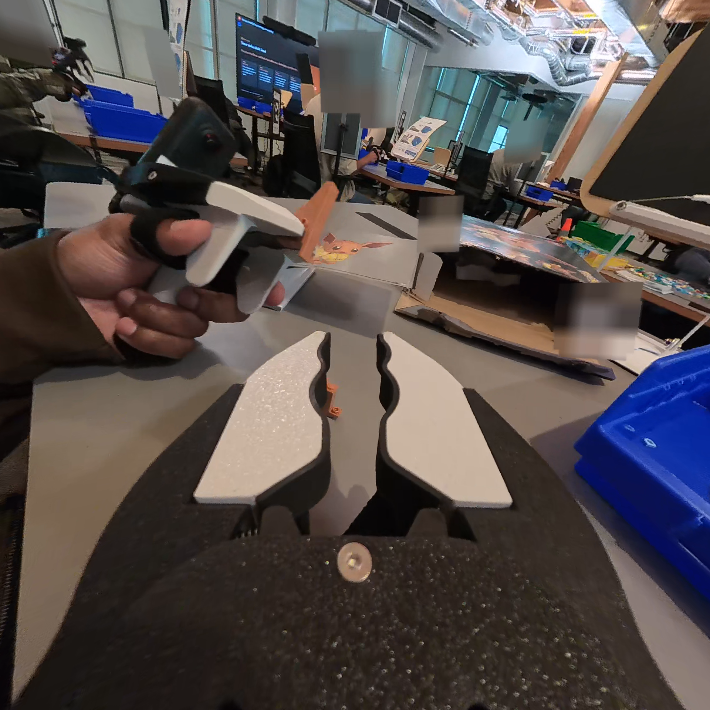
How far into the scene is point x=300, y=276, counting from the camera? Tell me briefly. About 38 centimetres from the camera.
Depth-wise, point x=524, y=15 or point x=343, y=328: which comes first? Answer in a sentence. Point x=343, y=328 sits closer.
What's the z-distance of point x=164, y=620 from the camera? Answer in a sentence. It's about 4 centimetres away.
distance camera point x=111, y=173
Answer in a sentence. The depth is 152 centimetres.
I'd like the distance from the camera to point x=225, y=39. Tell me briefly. 474 centimetres, roughly.
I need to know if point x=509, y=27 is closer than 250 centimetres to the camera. no
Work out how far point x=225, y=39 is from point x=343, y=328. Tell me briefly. About 698 centimetres, straight-line.
